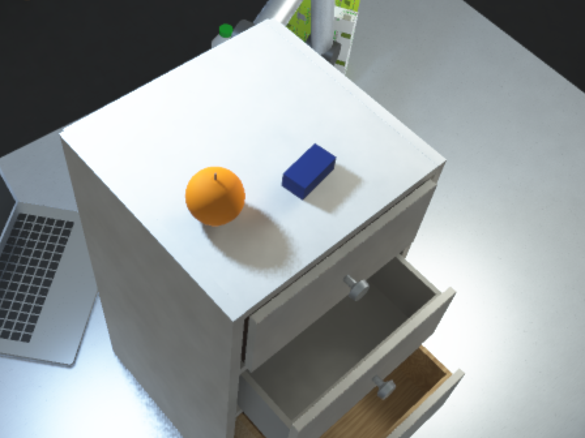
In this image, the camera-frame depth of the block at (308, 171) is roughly 846 mm.
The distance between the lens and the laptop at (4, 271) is 1430 mm.
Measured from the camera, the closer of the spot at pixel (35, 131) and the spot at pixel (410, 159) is the spot at pixel (410, 159).
